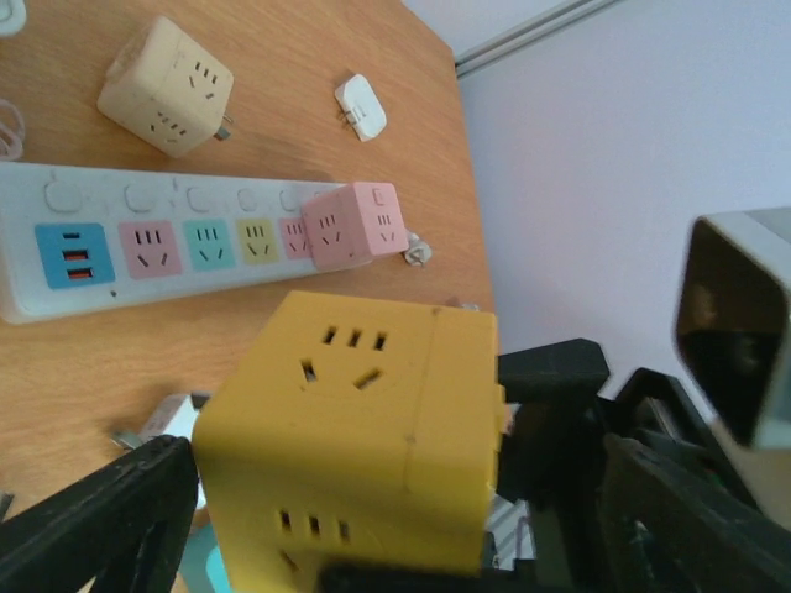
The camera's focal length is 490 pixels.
Q: Is the pink cube at [352, 221] on the right-hand or left-hand side of the long white power strip in this picture?
A: Right
Q: Is the pink cube at [352, 221] narrower than a width of 6cm? Return a boolean.
A: False
Q: To get to the tan cube plug, must the pink cube at [352, 221] move right or left in the picture?
A: Left
Q: with the pink cube at [352, 221] as reference, is the tan cube plug up or down in the image
A: Up
